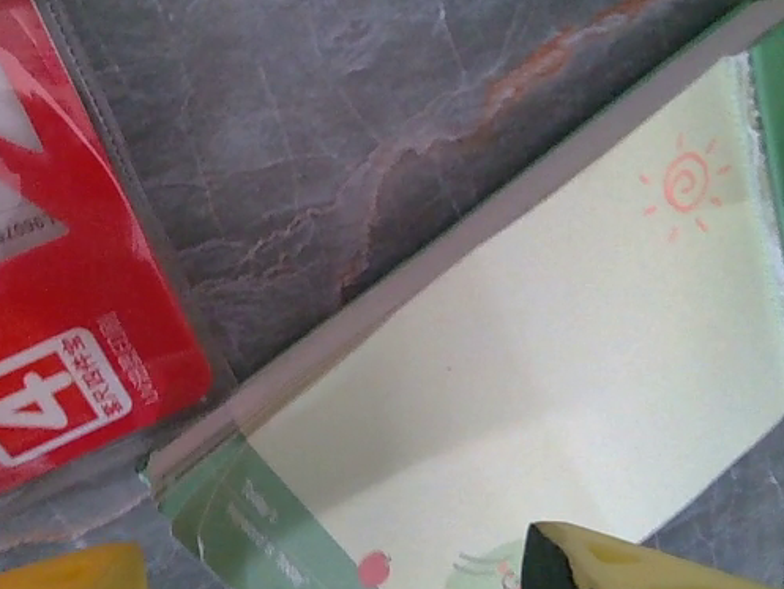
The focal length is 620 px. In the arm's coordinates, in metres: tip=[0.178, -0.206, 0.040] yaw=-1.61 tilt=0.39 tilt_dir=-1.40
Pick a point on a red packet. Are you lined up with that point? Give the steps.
Red packet: at (8, 329)
Spot straight below the gripper: (312, 520)
Gap right in the image ≈ -0.040 m
Gap up in the image ≈ 0.035 m
Image right, in the arm's axes = (cos(yaw), sin(yaw)) = (cos(-1.61), sin(-1.61)) = (-0.039, -0.999)
Image up, in the arm's axes = (-sin(yaw), cos(yaw)) = (0.999, -0.039)
Move = gap right × image right + gap up × image up = -0.040 × (-0.039, -0.999) + 0.035 × (0.999, -0.039) = (0.037, 0.039) m
Goal = tip + move = (0.178, -0.206) + (0.037, 0.039) = (0.215, -0.167) m
Distance to move = √(0.037² + 0.039²) = 0.054 m
Lined up (within 0.02 m)? 0.054 ≥ 0.02, so no
